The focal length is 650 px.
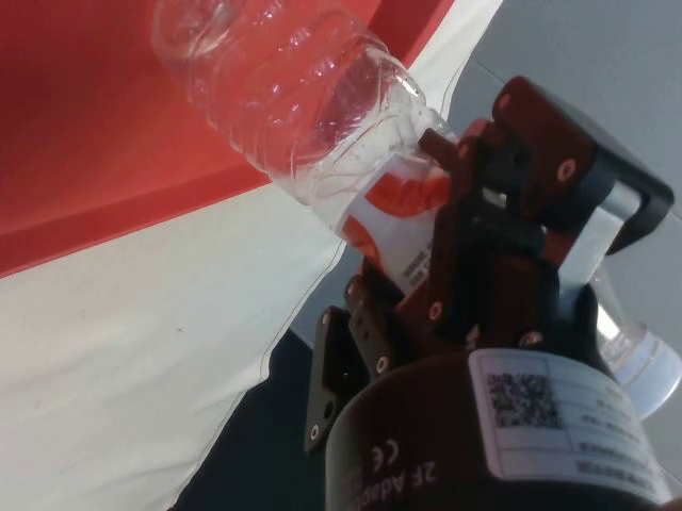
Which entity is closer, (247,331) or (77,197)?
(77,197)

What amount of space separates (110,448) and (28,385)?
24.1 cm

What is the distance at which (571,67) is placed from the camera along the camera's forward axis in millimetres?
948

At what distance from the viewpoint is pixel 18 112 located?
9.00 inches

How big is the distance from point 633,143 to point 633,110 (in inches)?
1.91

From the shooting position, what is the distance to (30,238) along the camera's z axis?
274 mm

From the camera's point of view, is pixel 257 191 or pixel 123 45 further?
pixel 257 191

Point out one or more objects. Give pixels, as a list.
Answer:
- ribbed bottle (297, 96)

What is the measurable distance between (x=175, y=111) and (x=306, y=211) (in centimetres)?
27.6

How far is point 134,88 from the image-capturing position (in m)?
0.268

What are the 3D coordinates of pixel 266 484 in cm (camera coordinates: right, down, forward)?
(-13.9, 39.9, 119.1)

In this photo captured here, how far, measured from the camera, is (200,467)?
117.7cm

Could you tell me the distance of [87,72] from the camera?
0.795 ft

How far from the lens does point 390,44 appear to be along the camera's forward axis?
403 millimetres

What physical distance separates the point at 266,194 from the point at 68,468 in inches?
11.68

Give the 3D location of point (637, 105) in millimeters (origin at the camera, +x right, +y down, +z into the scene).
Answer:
(417, -228, 926)

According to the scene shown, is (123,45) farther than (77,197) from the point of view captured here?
No

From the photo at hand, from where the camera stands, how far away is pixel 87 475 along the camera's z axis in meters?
0.610
